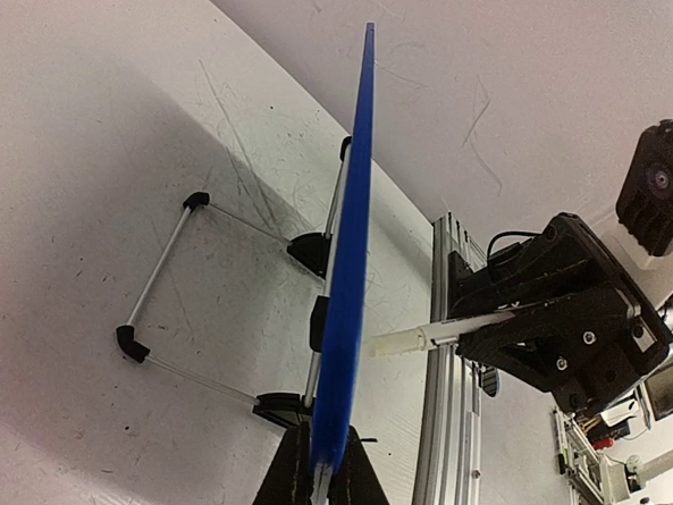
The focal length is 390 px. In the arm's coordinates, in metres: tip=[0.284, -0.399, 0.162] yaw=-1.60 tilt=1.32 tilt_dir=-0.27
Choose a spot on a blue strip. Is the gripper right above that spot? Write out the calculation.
Blue strip: at (345, 318)
Going straight down, the gripper lands at: (140, 476)
Error right in the picture ≈ -0.032 m (measured in the arm's xy plane; from this camera angle, the point appears right of the landing spot)
Error up in the picture ≈ 0.005 m
Picture right, in the arm's axes = (cos(yaw), sin(yaw)) = (cos(-1.60), sin(-1.60)) = (-0.029, -1.000)
Picture up, in the arm's axes = (-sin(yaw), cos(yaw)) = (1.000, -0.029)
Move = error right × picture right + error up × picture up = -0.032 × (-0.029, -1.000) + 0.005 × (1.000, -0.029) = (0.006, 0.032) m
Target = tip + move = (0.284, -0.399) + (0.006, 0.032) = (0.290, -0.367) m
Length of the move = √(0.006² + 0.032²) = 0.033 m
Lined up (within 0.02 m)? 0.033 ≥ 0.02, so no
